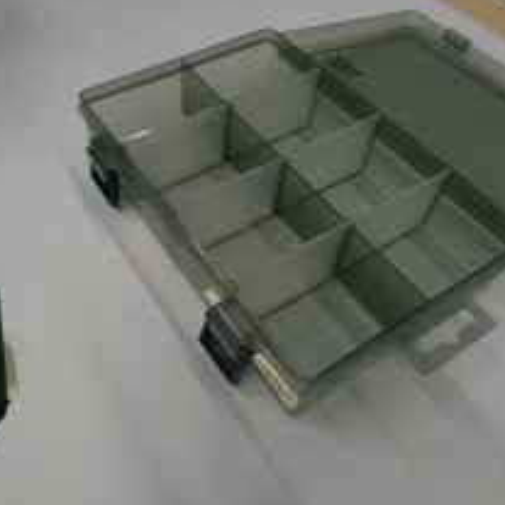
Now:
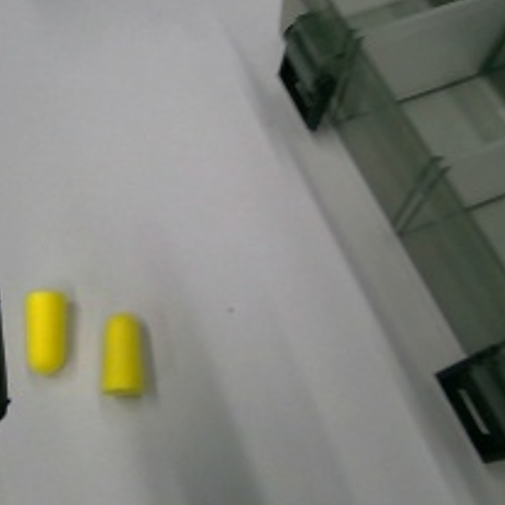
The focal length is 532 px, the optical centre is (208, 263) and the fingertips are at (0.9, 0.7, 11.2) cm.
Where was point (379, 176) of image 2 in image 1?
[156, 228]
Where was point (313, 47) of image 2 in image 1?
[101, 156]
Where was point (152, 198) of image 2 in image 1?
[10, 266]
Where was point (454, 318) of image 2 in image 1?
[206, 297]
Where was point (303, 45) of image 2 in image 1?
[96, 155]
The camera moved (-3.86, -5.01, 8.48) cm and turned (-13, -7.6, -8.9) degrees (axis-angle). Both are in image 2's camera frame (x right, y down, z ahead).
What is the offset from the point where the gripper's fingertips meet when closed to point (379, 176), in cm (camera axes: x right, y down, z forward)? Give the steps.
In image 1: (156, 228)
Lens distortion: small
Without the rotation = (156, 228) rotated by (13, 7.6, 8.9) degrees = (242, 101)
Disparity in x = 242 − 379 = -137 px
Pixels from centre = 242 − 208 = 34 px
Depth = (focal length × move right − pixels from centre × move ahead) ÷ disparity = (532 × (-3.86) − 34 × 8.48) ÷ (-137) = (-2053.52 − 288.32) ÷ (-137) = -2341.84 ÷ (-137) = 17.1 cm
Right of the camera = (x − centre x) × depth ÷ focal length = (379 − 208) × 17.1 ÷ 532 = 5.5 cm
Down from the camera = (y − centre y) × depth ÷ focal length = (176 − 263) × 17.1 ÷ 532 = -2.8 cm
Offset = (right, down, depth) − fingertips = (5.5, -2.8, 17.1) − (0.9, 0.7, 11.2) = (4.6, -3.5, 5.9) cm
Between the fingers? no
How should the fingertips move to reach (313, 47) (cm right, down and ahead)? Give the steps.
In image 1: (101, 156)
Lens distortion: small
Without the rotation = (101, 156) rotated by (13, 7.6, 8.9) degrees = (196, 14)
Disparity in x = 196 − 313 = -117 px
Pixels from centre = 196 − 208 = -12 px
Depth = (focal length × move right − pixels from centre × move ahead) ÷ disparity = (532 × (-3.86) − (-12) × 8.48) ÷ (-117) = (-2053.52 − (-101.76)) ÷ (-117) = -1951.76 ÷ (-117) = 16.7 cm
Right of the camera = (x − centre x) × depth ÷ focal length = (313 − 208) × 16.7 ÷ 532 = 3.3 cm
Down from the camera = (y − centre y) × depth ÷ focal length = (47 − 263) × 16.7 ÷ 532 = -6.8 cm
Offset = (right, down, depth) − fingertips = (3.3, -6.8, 16.7) − (0.9, 0.7, 11.2) = (2.4, -7.5, 5.5) cm
Between the fingers? no
